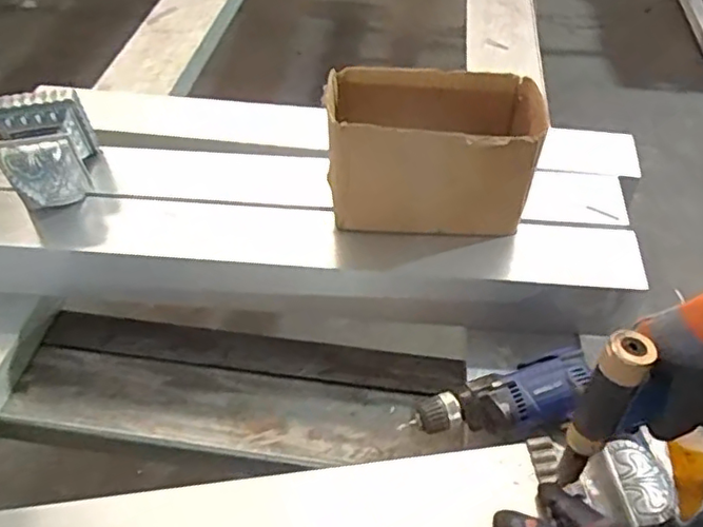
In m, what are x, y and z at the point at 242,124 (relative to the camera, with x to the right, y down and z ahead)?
(-0.171, -0.220, 1.042)

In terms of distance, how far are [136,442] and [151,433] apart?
2.5 cm

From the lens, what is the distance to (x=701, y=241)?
1.922 m

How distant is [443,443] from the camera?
2.597 feet

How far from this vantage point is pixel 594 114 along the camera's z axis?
2.254 meters

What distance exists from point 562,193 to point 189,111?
1.897 ft

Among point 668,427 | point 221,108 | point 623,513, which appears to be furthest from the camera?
point 221,108

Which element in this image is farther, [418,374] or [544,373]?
[418,374]

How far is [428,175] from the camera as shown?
2.378 feet

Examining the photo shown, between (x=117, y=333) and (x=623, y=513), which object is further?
(x=117, y=333)

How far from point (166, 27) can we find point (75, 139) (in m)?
0.540

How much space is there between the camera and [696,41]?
8.164ft

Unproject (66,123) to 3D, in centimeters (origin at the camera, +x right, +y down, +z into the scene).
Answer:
(-36.7, -18.0, 86.1)

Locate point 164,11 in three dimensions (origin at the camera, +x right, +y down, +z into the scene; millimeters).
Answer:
(-390, -529, 1387)

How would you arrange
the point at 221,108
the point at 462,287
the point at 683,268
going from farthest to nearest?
1. the point at 683,268
2. the point at 221,108
3. the point at 462,287

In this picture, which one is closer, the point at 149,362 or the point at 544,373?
the point at 544,373

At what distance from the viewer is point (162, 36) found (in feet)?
4.323

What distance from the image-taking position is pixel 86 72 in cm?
266.9

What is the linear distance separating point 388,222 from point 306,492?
0.331 metres

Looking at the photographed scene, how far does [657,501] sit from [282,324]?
49.3 cm

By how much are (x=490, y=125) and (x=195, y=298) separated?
440 millimetres

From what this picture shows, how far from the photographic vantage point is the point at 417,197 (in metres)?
0.747

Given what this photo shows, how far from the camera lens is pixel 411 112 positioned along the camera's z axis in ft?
2.598
